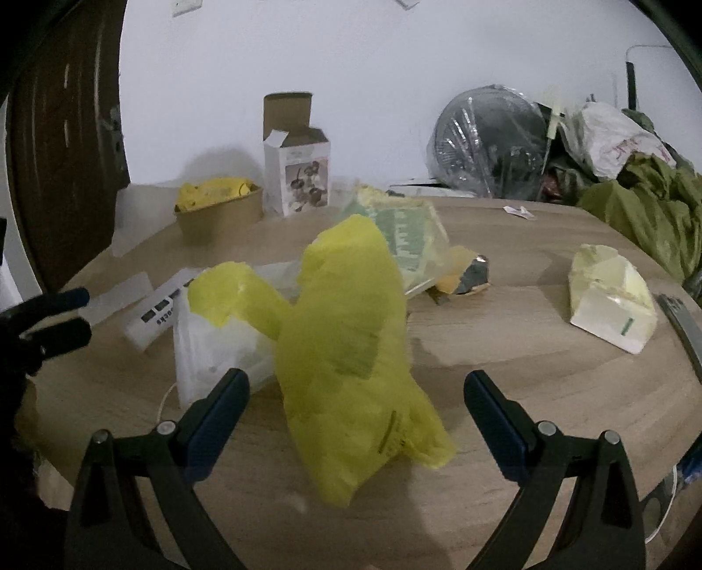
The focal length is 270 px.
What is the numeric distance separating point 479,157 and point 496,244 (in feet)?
1.492

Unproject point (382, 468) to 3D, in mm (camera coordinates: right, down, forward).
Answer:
(15, 94, 122)

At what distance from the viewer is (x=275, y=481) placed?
0.376 ft

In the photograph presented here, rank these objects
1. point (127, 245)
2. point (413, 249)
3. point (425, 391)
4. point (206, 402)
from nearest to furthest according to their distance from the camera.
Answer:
point (206, 402) → point (425, 391) → point (413, 249) → point (127, 245)

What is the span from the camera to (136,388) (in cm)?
15.7

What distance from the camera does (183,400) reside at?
138 millimetres

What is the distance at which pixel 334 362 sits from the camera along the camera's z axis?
11.0 centimetres

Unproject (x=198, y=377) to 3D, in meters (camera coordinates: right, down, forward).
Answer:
(-0.098, 0.053, 0.142)

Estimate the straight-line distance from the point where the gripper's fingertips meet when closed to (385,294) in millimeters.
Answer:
38

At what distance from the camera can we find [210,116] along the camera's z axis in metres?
0.516

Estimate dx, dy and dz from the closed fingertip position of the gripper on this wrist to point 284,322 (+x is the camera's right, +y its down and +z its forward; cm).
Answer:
(-3.7, -2.1, 0.5)

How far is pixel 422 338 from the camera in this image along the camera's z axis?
20.1cm

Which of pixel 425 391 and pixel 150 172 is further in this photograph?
pixel 150 172

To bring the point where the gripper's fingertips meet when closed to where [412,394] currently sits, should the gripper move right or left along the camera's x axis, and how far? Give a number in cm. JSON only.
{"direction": "right", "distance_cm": 2.6}

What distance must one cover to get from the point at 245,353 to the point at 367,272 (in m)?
0.091

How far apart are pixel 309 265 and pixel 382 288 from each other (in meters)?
0.045

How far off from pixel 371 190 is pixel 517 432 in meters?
0.218

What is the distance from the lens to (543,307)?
0.710 ft

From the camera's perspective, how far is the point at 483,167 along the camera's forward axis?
24.79 inches

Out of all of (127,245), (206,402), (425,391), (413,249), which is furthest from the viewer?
(127,245)

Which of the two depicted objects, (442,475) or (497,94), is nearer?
(442,475)

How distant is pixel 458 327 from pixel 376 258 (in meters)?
0.111

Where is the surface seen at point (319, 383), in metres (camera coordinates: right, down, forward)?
(-0.015, 0.038, 0.106)

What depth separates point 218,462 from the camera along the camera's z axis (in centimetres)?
12.0

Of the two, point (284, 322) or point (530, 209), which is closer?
point (284, 322)

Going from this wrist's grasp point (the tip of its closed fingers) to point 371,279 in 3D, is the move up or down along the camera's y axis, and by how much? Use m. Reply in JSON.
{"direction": "up", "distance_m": 0.043}

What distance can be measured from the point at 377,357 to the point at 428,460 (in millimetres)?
64
